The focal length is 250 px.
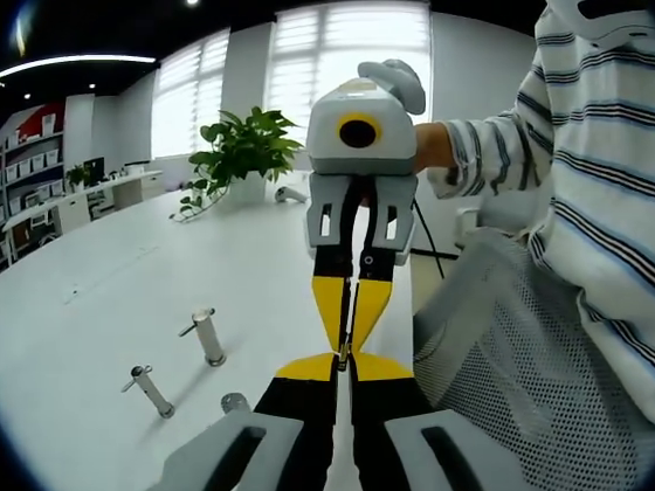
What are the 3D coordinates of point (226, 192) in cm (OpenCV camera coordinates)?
(-35.7, -18.6, 80.7)

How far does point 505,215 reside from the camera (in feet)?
5.676

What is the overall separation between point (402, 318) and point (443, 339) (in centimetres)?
7.2

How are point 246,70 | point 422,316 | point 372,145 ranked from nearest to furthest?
point 372,145 < point 422,316 < point 246,70

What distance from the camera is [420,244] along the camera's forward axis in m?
2.432

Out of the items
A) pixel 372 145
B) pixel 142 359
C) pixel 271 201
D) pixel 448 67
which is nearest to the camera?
pixel 372 145

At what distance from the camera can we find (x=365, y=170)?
173 mm

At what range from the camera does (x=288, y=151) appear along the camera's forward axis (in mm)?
896

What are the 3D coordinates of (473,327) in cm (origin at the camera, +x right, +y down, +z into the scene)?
(15.9, 9.1, 22.7)

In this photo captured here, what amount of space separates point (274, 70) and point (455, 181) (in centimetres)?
284.3

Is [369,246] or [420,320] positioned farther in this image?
[420,320]

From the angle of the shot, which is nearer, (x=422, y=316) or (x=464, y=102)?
(x=422, y=316)

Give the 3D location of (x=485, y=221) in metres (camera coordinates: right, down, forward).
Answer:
(1.295, -0.199, 1.727)

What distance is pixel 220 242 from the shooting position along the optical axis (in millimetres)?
544

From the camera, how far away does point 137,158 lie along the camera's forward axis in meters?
3.288

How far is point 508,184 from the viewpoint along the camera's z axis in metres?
0.255

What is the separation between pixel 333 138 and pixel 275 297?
27.3cm

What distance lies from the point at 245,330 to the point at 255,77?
2934 millimetres

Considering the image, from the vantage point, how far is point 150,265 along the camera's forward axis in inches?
16.34

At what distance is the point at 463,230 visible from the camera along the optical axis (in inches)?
68.07

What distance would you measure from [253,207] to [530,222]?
2.330 meters

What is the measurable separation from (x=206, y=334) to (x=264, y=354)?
0.240 ft

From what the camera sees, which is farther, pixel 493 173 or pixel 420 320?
pixel 420 320
